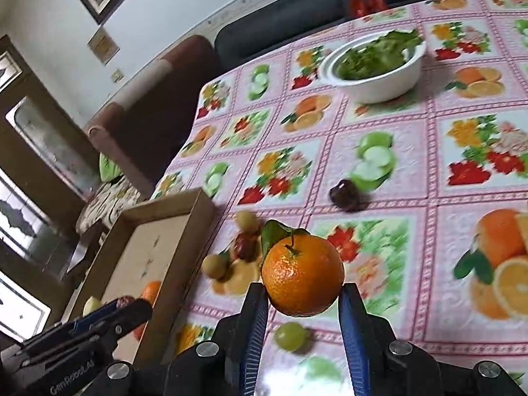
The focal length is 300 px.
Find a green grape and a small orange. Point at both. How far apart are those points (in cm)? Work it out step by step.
Green grape: pixel (291, 335), depth ≈ 20.5 cm
Small orange: pixel (302, 271), depth ≈ 10.6 cm
Gap in the image plane ≈ 6.8 cm
Depth gap = 20.5 − 10.6 = 9.9 cm
Straight-line distance = √(gap in the image plane² + depth gap²) = √(6.8² + 9.9²) = 12.0 cm
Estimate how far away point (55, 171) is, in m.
2.39
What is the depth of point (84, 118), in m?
2.65
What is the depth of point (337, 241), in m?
0.26
